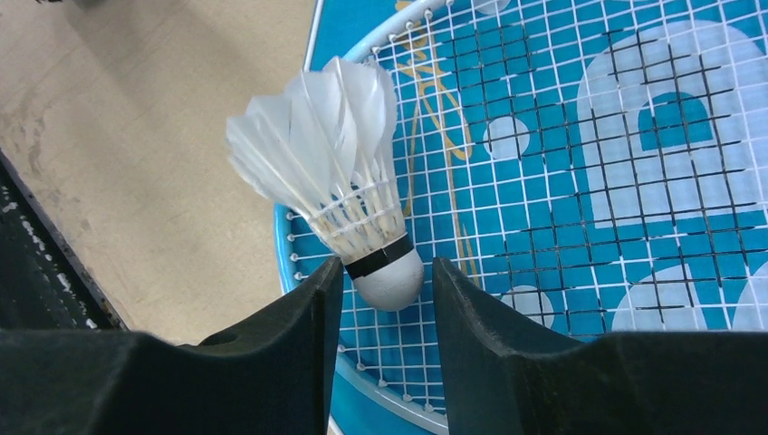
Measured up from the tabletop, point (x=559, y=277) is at two centimetres.
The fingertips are three centimetres off the tabletop.
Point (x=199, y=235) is zero centimetres above the tabletop.
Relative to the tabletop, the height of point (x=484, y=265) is two centimetres.
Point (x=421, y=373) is two centimetres above the tabletop.
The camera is eighteen centimetres above the tabletop.
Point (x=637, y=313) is two centimetres above the tabletop.
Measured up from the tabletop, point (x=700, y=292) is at two centimetres.
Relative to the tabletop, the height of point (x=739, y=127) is two centimetres.
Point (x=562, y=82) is two centimetres above the tabletop.
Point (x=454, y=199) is two centimetres above the tabletop.
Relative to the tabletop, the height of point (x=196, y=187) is zero centimetres.
